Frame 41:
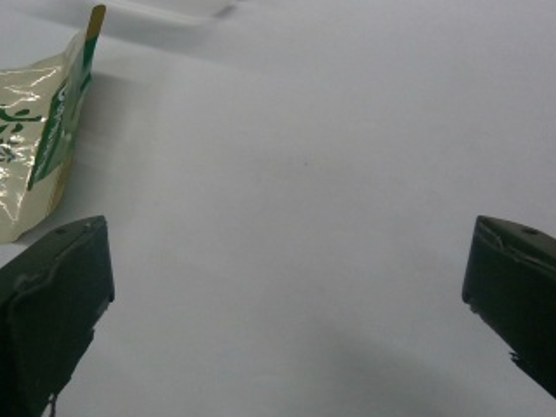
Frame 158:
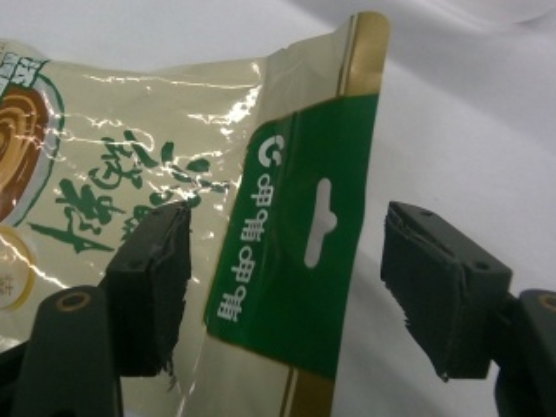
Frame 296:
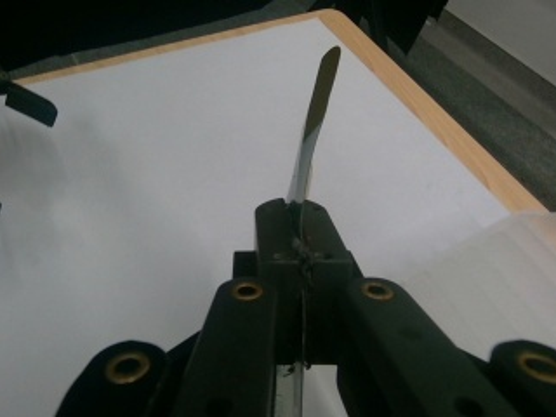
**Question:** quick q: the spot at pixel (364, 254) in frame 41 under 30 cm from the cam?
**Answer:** yes

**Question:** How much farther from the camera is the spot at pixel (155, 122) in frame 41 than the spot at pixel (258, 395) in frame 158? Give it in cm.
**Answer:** 10.6 cm

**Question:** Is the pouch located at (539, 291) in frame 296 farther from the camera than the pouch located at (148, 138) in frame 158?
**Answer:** yes

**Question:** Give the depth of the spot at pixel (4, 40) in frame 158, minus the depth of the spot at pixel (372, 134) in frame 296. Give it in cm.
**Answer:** -24.9 cm

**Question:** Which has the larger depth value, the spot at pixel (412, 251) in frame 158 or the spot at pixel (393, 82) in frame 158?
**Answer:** the spot at pixel (393, 82) in frame 158

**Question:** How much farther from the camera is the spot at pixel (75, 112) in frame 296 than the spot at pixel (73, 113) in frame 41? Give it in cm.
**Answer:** 20.7 cm

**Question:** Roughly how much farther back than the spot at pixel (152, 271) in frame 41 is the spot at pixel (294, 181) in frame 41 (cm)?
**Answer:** ~2.4 cm

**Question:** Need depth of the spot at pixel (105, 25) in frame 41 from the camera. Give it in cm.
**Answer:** ~26.2 cm

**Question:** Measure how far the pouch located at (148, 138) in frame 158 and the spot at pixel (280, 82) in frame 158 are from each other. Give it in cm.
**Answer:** ~5.2 cm

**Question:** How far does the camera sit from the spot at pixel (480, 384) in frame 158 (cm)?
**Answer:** ~11.2 cm

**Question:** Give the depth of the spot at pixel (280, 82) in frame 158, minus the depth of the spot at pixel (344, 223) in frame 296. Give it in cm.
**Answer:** -21.3 cm

